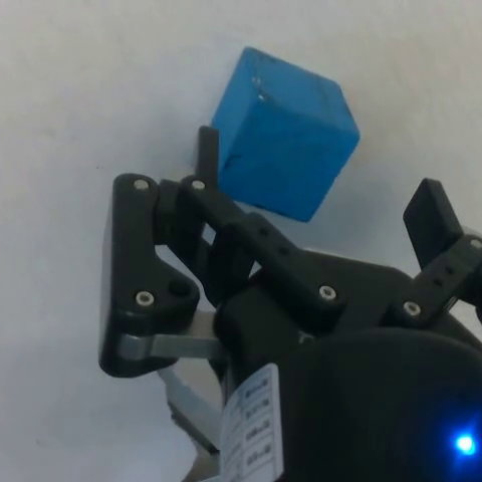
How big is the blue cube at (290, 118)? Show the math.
Actual size ≈ 6.7 cm
Edges: (252, 204), (311, 72)
Apparent size = √((311 - 252)² + (204 - 72)²) = 145 px
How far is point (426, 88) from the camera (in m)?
0.293
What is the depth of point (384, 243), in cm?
35.6
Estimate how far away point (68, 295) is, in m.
0.365
